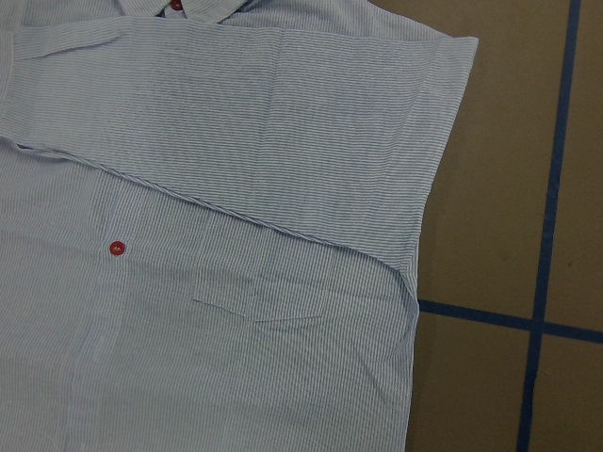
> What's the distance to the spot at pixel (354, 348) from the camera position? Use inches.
Approx. 14.4 inches.
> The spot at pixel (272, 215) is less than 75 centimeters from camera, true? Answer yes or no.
Yes.
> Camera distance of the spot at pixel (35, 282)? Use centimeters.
Approx. 38.3 centimeters.
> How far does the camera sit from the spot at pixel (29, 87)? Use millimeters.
Approx. 405 millimeters.
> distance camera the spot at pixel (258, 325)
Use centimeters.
Approx. 37.0 centimeters.
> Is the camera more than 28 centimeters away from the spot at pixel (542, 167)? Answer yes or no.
Yes.
